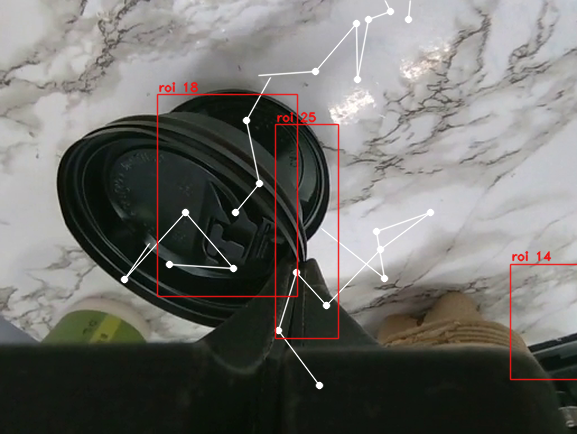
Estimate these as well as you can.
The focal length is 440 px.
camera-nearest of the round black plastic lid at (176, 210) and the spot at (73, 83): The round black plastic lid at (176, 210).
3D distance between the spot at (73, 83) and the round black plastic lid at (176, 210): 12 cm.
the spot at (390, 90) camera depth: 21 cm.
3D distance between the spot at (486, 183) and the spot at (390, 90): 7 cm.
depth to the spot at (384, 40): 19 cm.
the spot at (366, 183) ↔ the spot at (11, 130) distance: 20 cm.
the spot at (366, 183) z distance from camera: 24 cm.
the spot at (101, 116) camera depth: 24 cm.
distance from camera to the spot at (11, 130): 25 cm.
